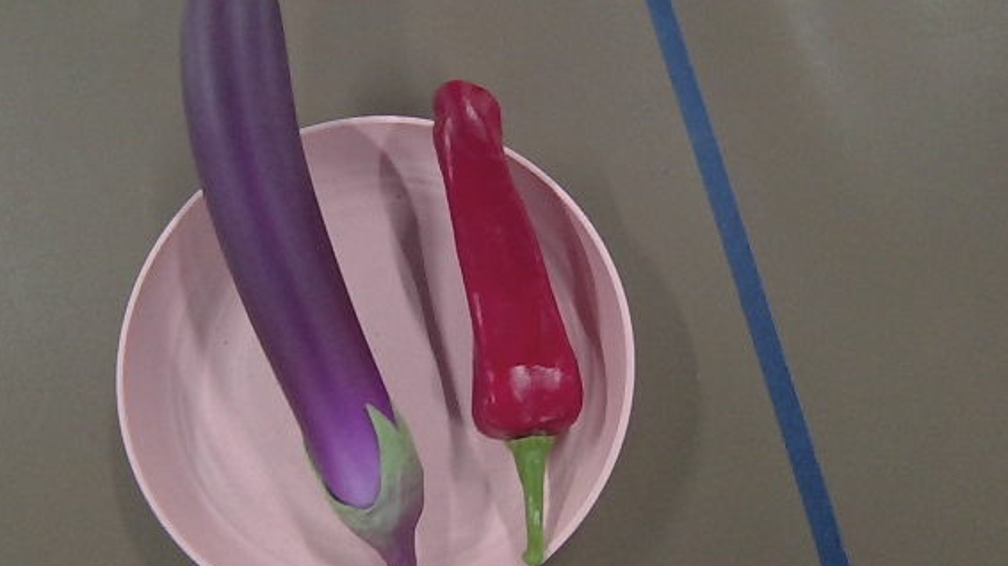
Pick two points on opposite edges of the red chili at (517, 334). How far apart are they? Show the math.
Real span ≈ 15.8 cm
Edge pixels: (483, 87), (542, 510)
Apparent span = √((542 − 483)² + (510 − 87)²) = 427 px
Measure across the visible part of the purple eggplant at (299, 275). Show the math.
Real span ≈ 3.7 cm
Edge pixels: (239, 294), (337, 264)
Apparent span = √((337 − 239)² + (294 − 264)²) = 102 px
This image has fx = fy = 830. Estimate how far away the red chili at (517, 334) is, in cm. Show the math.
Distance from the camera = focal length × real span ÷ apparent span = 830 × 15.8 ÷ 427 = 30.7 cm
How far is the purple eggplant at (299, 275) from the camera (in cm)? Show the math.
Distance from the camera = focal length × real span ÷ apparent span = 830 × 3.7 ÷ 102 = 30.1 cm
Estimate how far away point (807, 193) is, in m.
0.335
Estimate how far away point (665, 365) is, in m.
0.327
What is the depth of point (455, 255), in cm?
34.1
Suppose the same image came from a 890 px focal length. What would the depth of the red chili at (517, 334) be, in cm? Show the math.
Distance from the camera = focal length × real span ÷ apparent span = 890 × 15.8 ÷ 427 = 32.9 cm
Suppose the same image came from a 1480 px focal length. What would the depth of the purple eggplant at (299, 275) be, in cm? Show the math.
Distance from the camera = focal length × real span ÷ apparent span = 1480 × 3.7 ÷ 102 = 53.7 cm
